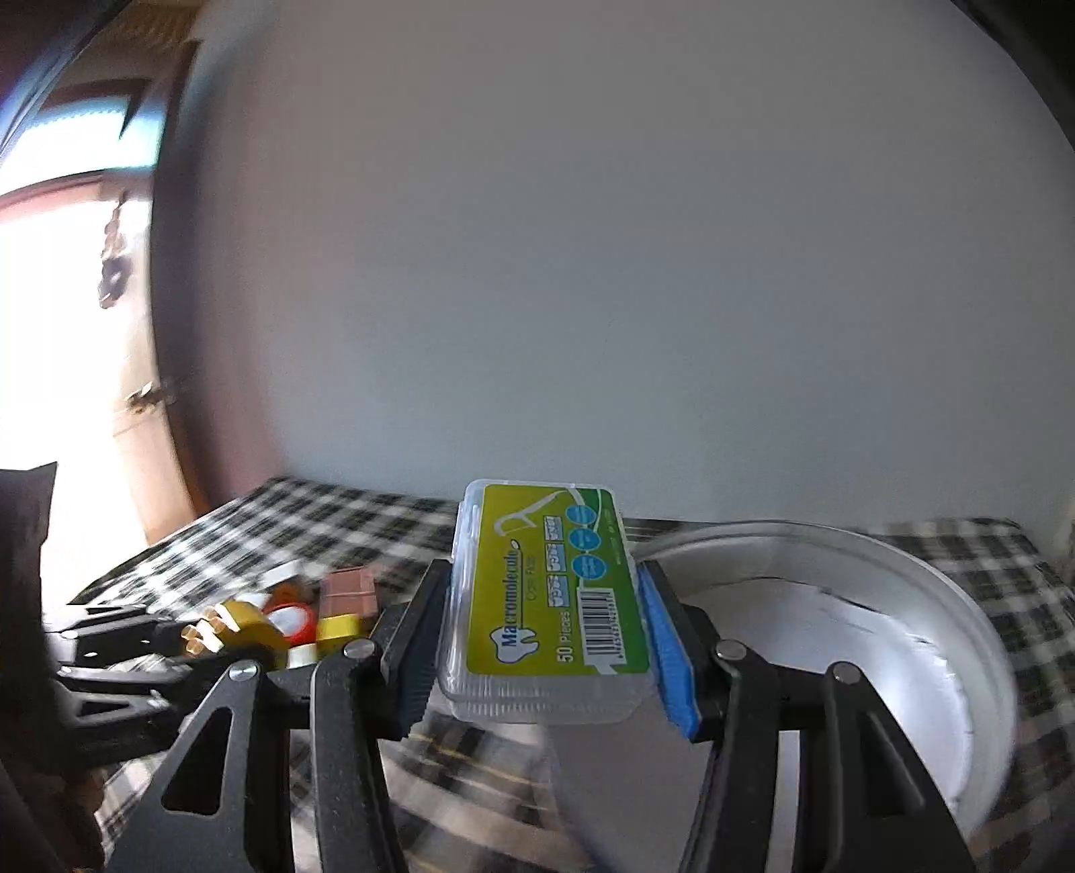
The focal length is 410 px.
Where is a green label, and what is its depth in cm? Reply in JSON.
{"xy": [554, 608], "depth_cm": 9.5}
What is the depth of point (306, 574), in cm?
36.0
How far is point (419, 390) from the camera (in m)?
0.473
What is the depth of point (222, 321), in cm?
59.4
